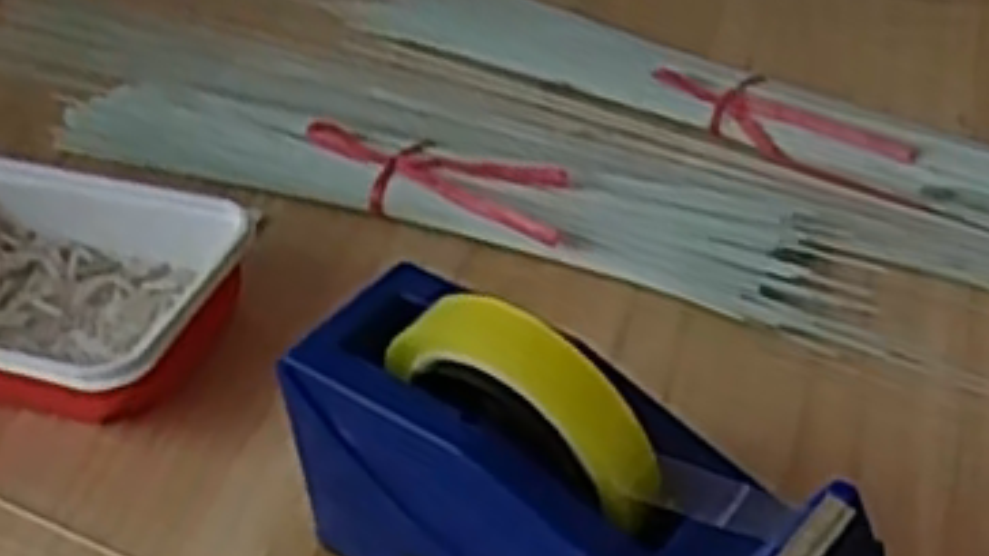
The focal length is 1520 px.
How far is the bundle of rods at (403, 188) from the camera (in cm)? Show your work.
Endpoints: (80, 101), (817, 284)
True span ≈ 35.5 cm
Apparent span = √((817 − 80)² + (284 − 101)²) = 759 px
Distance = focal length × true span ÷ apparent span = 1520 × 35.5 ÷ 759 = 71.1 cm
